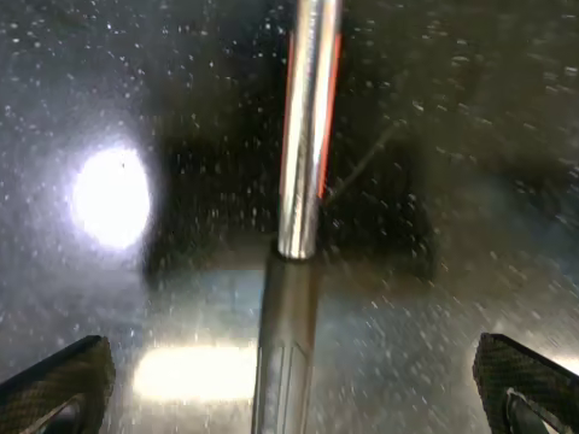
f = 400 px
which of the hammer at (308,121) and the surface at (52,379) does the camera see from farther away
hammer at (308,121)

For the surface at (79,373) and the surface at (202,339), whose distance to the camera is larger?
surface at (202,339)

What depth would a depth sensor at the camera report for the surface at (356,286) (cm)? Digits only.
12.3

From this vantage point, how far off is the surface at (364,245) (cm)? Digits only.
11.9

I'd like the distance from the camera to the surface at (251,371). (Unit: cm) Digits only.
13.4

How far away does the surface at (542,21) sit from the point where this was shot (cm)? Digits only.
10.2

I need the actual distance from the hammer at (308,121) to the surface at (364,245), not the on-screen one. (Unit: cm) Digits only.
4.1

